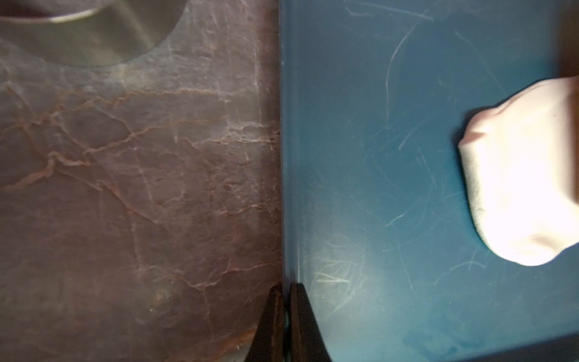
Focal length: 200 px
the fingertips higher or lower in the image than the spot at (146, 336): Higher.
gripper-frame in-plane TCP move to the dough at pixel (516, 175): Right: 121 mm, up: 41 mm.
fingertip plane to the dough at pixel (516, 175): 34 mm.
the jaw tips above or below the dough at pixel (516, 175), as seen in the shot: Below.
